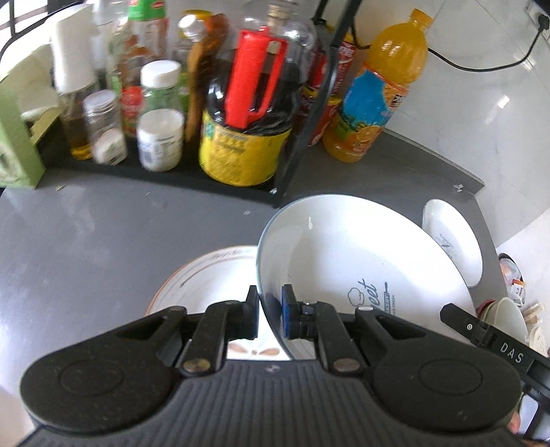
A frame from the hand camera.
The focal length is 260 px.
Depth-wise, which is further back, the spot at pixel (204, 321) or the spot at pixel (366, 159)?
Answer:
the spot at pixel (366, 159)
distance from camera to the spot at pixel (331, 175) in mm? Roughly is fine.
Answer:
387 mm
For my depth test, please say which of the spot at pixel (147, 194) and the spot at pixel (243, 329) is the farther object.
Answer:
the spot at pixel (147, 194)
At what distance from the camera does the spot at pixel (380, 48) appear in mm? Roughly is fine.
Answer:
253 mm
